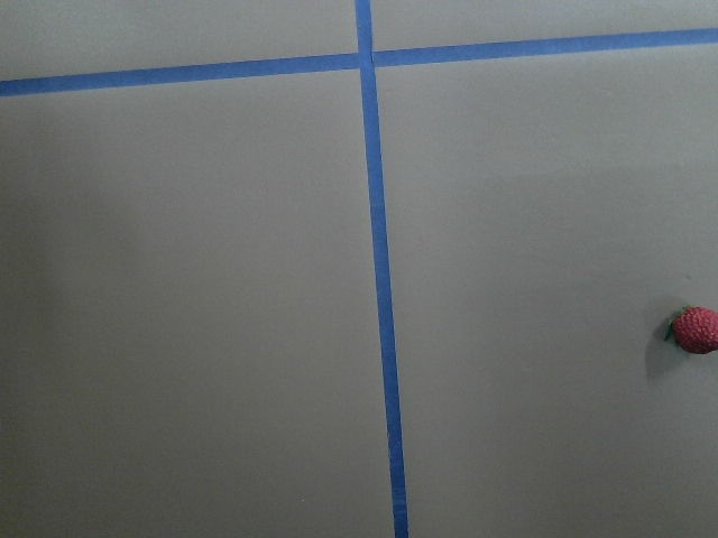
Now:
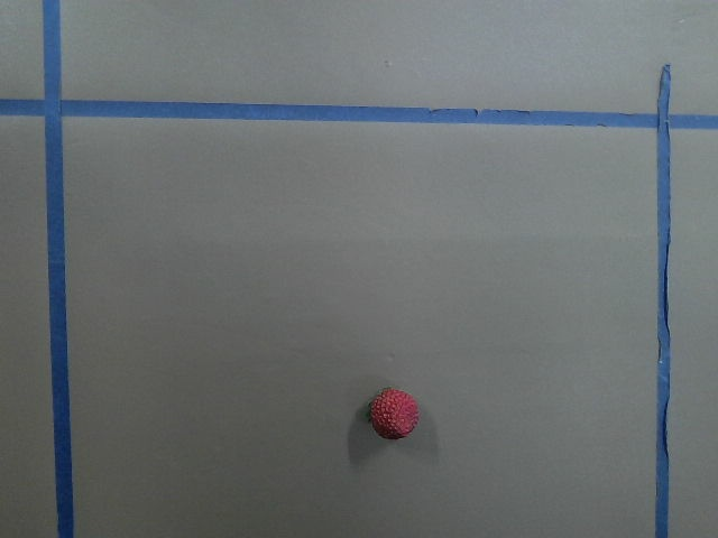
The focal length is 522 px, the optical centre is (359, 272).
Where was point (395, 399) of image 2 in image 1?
[706, 314]
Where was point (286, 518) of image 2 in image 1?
[590, 432]
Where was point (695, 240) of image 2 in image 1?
out of view
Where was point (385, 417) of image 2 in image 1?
[700, 331]
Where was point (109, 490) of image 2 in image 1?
[431, 410]
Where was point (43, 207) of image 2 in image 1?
[363, 155]
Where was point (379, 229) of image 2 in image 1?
[674, 153]
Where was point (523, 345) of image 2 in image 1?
out of view
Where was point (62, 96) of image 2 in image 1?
[374, 48]
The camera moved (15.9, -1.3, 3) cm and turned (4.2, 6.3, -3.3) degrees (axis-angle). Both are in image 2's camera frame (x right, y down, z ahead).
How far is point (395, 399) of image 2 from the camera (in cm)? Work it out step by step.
In image 1: (706, 314)
Lens distortion: small
With the camera's turn undone = (706, 314) rotated by (-4.2, -6.3, 3.3) degrees = (628, 366)
Disparity in x = 628 − 395 = 233 px
Pixels from centre = 628 − 359 = 269 px
Depth = (focal length × move right − pixels from centre × move ahead) / disparity = (522 × 15.9 − 269 × 3) / 233 = (8299.8 − 807) / 233 = 7492.8 / 233 = 32.2 cm
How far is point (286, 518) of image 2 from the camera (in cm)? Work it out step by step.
In image 1: (590, 432)
Lens distortion: small
With the camera's turn undone = (590, 432) rotated by (-4.2, -6.3, 3.3) degrees = (519, 479)
Disparity in x = 519 − 286 = 233 px
Pixels from centre = 519 − 359 = 160 px
Depth = (focal length × move right − pixels from centre × move ahead) / disparity = (522 × 15.9 − 160 × 3) / 233 = (8299.8 − 480) / 233 = 7819.8 / 233 = 33.6 cm
